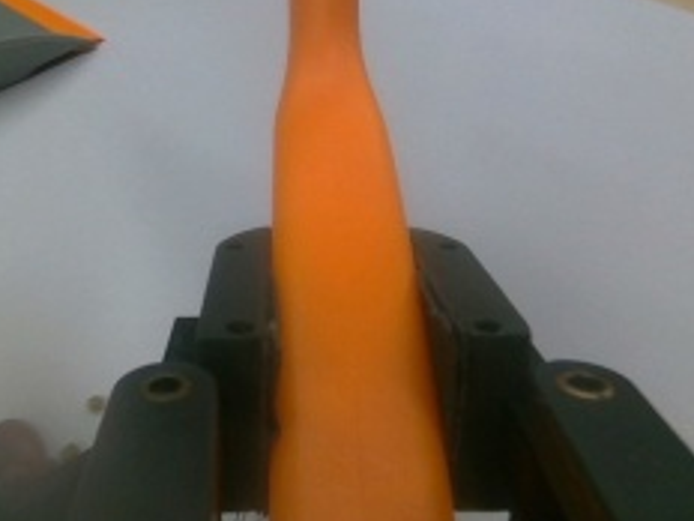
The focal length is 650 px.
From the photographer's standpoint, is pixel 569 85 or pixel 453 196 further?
pixel 569 85

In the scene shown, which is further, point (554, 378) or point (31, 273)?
point (31, 273)

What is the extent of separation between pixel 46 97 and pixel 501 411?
0.236 metres

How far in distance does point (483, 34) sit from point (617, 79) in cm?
5.8

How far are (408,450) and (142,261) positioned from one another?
0.146 metres

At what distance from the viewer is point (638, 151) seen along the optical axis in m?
0.241

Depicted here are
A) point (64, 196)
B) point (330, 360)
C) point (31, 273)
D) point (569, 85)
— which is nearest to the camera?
point (330, 360)

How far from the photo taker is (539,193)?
0.739 ft

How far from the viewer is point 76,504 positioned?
52mm

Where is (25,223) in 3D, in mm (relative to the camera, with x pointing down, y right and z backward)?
(-12, -107, -206)

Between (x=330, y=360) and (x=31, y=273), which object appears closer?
(x=330, y=360)

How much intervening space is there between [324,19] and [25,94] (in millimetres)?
197

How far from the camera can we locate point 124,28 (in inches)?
11.11

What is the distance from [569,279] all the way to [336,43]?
0.420 feet

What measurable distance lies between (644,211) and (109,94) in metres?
0.201

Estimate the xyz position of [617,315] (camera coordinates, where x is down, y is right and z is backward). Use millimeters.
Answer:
(16, 77, -195)

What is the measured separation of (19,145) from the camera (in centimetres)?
23.0

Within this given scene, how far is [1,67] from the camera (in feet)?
0.801

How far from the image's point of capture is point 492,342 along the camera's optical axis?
74 mm

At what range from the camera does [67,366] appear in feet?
0.568

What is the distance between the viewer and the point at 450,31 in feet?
0.944

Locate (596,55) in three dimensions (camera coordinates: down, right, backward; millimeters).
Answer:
(-86, 103, -279)

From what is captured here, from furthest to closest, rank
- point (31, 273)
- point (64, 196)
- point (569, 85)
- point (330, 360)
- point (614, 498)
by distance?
point (569, 85)
point (64, 196)
point (31, 273)
point (330, 360)
point (614, 498)
